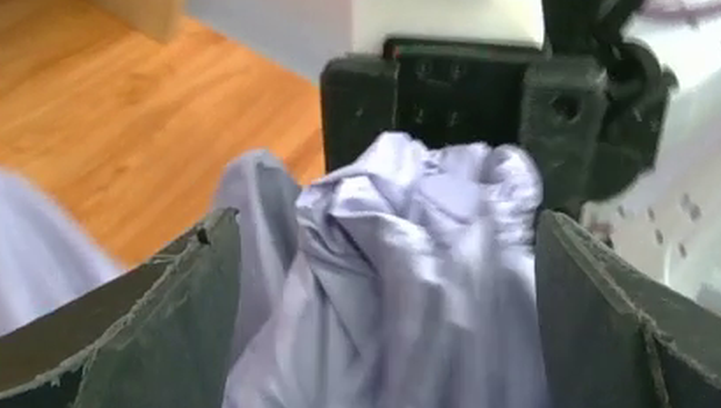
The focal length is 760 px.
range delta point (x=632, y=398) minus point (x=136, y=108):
-64.5 centimetres.
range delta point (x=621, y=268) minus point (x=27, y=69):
-61.1 centimetres.
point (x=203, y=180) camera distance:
69.2 centimetres.
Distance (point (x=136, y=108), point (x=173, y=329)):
67.1 centimetres.
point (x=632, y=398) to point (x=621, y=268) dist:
2.6 centimetres.
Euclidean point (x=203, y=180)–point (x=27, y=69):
20.7 centimetres.
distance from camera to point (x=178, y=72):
79.5 centimetres.
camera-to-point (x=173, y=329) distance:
10.2 centimetres.
